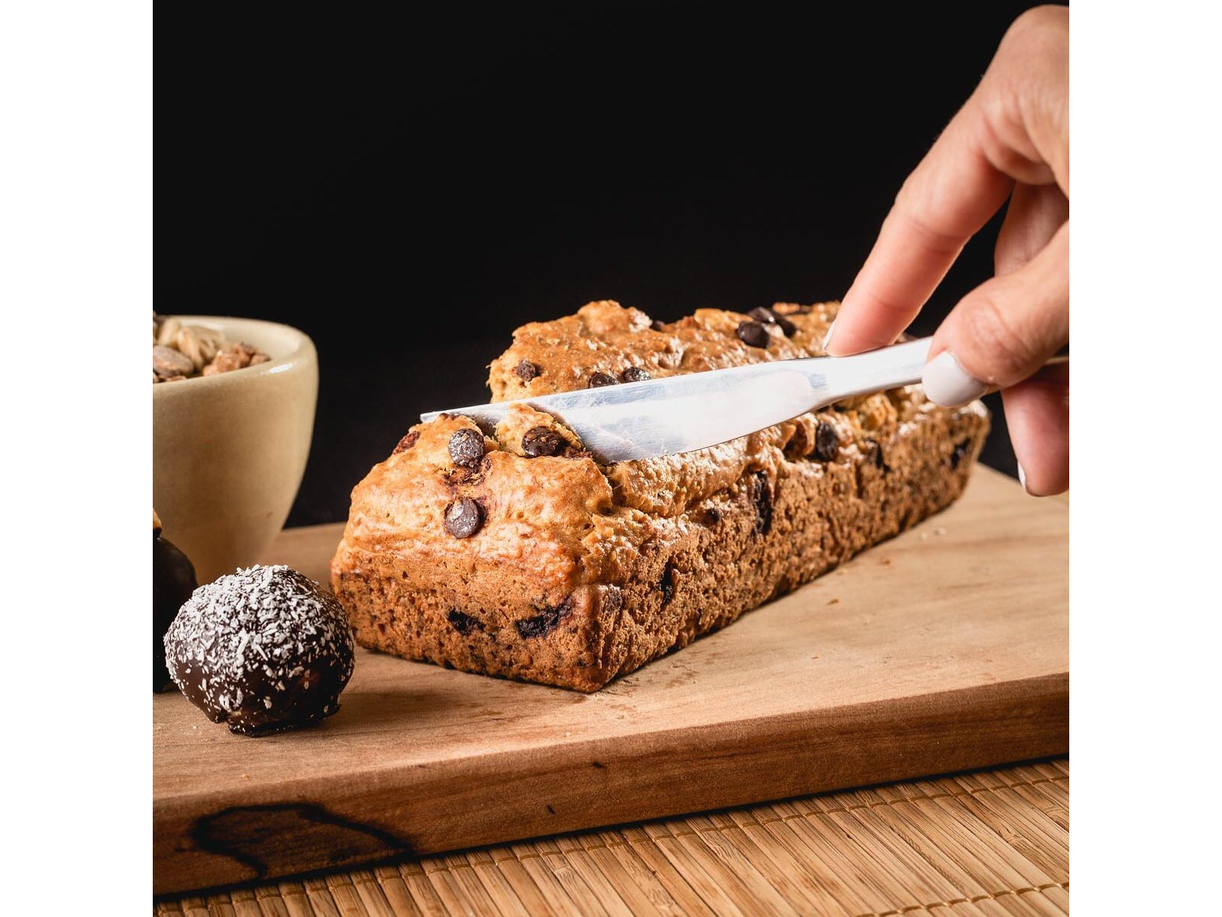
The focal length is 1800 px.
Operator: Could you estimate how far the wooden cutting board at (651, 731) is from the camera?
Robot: 15.7 in
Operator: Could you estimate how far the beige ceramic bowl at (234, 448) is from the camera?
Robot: 18.4 in
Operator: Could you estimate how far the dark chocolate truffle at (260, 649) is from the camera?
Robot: 15.2 in
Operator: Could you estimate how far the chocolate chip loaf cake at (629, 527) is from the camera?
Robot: 16.6 in
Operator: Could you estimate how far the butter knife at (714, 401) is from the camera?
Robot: 16.0 in
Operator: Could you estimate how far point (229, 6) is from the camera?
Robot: 18.4 in
